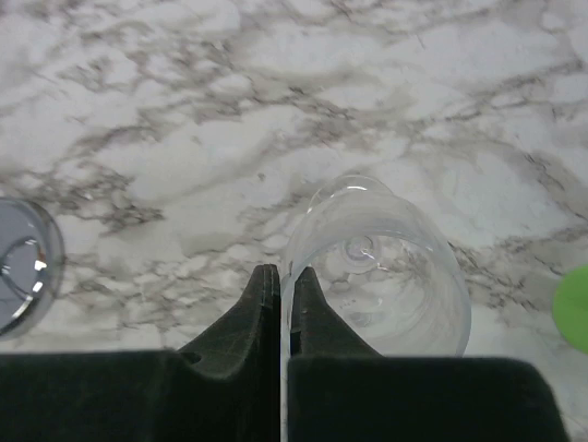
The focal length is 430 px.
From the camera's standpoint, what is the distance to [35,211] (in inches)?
17.69

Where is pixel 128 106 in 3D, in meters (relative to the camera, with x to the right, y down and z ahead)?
(-0.175, -0.121, 0.455)

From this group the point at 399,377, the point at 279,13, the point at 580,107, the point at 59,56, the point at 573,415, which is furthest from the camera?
the point at 59,56

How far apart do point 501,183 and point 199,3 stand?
359 millimetres

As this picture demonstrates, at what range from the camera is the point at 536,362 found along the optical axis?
33.3cm

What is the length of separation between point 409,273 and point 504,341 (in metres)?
0.092

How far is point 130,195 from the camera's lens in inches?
17.14

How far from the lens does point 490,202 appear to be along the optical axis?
36.2 cm

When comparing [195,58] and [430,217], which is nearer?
[430,217]

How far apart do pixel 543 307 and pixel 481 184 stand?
0.368ft

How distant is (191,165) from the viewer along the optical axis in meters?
0.427

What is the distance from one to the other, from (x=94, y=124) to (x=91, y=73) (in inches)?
2.42

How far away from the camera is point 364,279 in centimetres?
36.9

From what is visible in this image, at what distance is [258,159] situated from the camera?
413mm

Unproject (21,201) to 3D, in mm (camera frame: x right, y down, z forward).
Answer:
(-285, -21, 452)

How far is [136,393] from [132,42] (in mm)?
511

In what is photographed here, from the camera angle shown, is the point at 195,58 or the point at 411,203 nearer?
the point at 411,203

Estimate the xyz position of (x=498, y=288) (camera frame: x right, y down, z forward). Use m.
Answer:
(0.170, 0.056, 0.349)

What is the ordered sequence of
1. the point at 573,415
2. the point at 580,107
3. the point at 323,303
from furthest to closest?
1. the point at 580,107
2. the point at 573,415
3. the point at 323,303

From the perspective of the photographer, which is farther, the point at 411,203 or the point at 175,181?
the point at 175,181

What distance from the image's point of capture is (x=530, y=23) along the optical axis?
38.1 cm

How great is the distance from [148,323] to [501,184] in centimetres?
34.4

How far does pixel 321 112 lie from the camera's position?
16.07 inches
